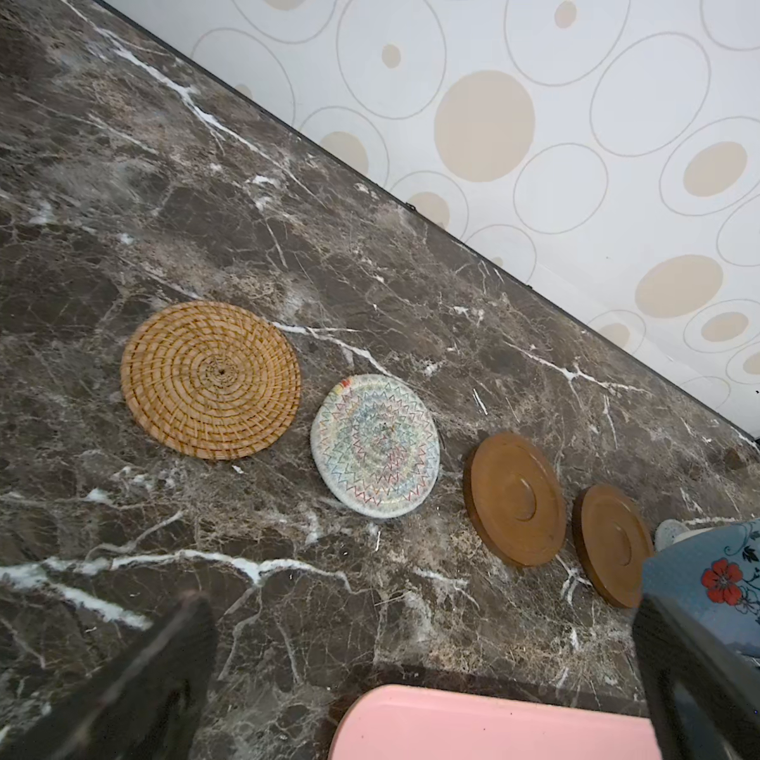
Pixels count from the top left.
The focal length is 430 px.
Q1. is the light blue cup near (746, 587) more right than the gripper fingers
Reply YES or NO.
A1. YES

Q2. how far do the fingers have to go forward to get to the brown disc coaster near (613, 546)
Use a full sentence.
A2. For the fingertips to be even with the brown disc coaster near (613, 546), the arm must advance 24.2 cm.

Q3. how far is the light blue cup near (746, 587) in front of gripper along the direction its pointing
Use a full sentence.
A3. The along-axis distance from the fingertips to the light blue cup near (746, 587) works out to 11.7 cm.

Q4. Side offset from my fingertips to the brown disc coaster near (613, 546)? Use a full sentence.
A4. To line the gripper up with the brown disc coaster near (613, 546), it needs to move 18.7 cm right.

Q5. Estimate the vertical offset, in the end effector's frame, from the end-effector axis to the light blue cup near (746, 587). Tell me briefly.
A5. The gripper should go 13.6 cm down.

